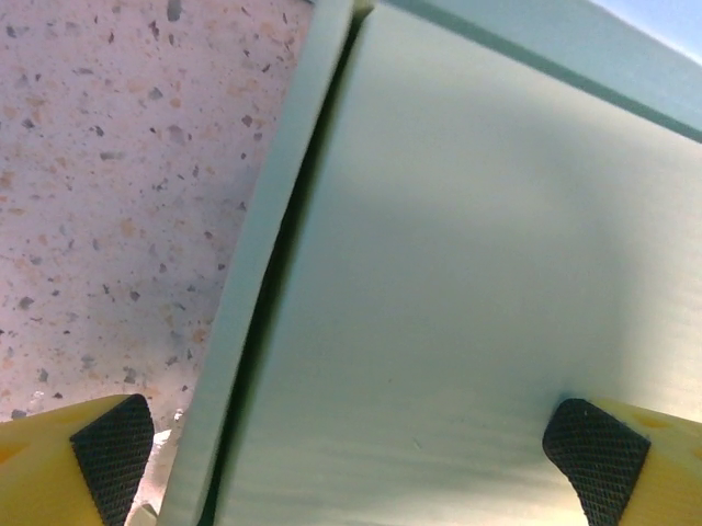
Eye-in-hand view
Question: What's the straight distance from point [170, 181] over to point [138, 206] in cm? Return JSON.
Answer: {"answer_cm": 1.0}

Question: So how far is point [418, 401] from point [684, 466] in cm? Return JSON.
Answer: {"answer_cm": 4.4}

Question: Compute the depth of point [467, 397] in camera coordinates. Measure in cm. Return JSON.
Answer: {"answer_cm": 9.2}

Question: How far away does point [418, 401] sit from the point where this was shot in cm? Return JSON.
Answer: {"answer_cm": 8.8}

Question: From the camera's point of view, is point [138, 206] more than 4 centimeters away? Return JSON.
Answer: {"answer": true}

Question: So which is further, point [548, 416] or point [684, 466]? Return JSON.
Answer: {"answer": "point [548, 416]"}

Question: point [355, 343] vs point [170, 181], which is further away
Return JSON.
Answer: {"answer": "point [170, 181]"}

